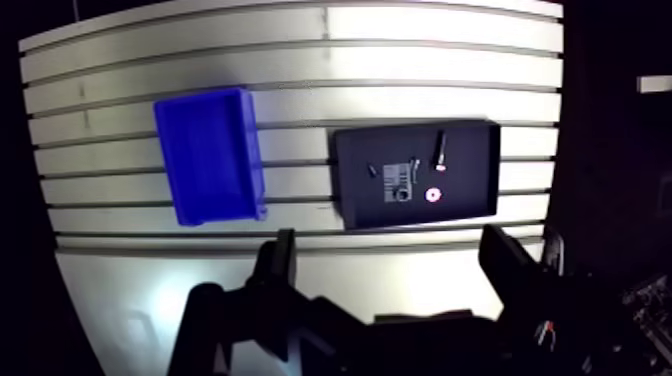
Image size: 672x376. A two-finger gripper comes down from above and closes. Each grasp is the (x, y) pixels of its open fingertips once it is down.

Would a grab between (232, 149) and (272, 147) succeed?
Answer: Yes

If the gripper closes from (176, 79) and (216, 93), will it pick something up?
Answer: No

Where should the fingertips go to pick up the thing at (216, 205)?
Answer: [[160, 165], [198, 167]]

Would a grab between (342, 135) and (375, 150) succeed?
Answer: No

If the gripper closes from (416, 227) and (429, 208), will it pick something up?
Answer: No

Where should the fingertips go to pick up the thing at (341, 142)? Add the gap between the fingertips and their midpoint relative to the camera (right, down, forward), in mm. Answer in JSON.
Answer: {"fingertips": [[418, 115], [419, 139]], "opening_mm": 31, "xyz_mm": [122, -81, 467]}

